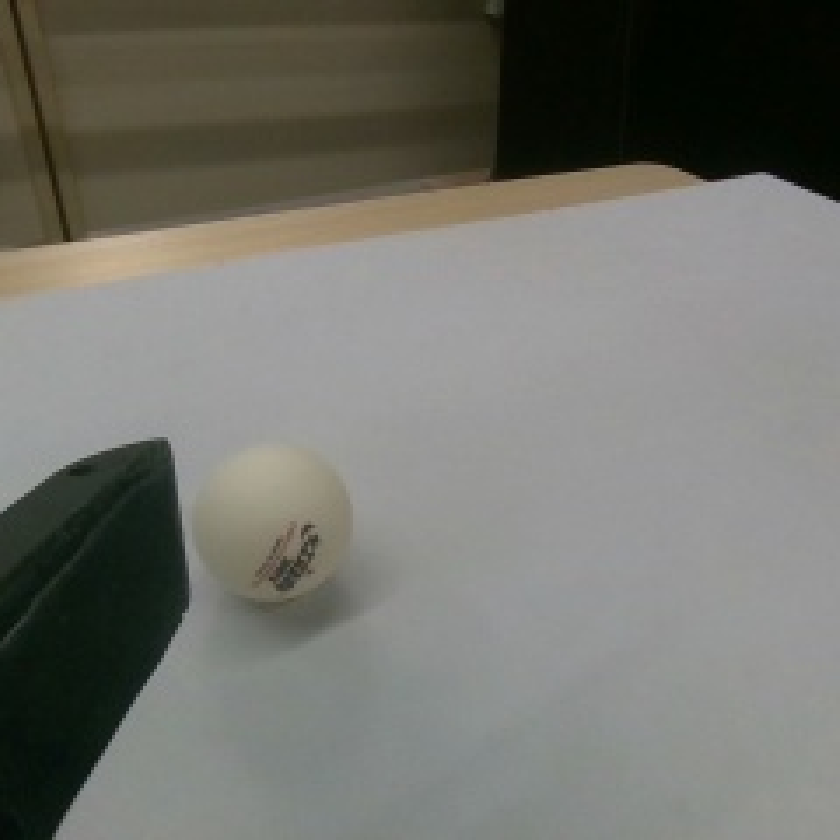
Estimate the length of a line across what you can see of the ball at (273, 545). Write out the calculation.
Physical size ~ 3.9 cm
Edge pixels: (273, 446), (273, 603)
Size in pixels = 603 - 446 = 157 px
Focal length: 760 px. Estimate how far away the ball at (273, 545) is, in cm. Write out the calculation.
Distance = focal length * physical size / size in pixels = 760 * 3.9 / 157 = 18.9 cm
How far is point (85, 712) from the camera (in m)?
0.07
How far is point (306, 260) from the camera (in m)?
0.37
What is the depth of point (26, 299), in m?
0.31
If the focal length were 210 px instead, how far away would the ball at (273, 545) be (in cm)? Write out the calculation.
Distance = focal length * physical size / size in pixels = 210 * 3.9 / 157 = 5.2 cm
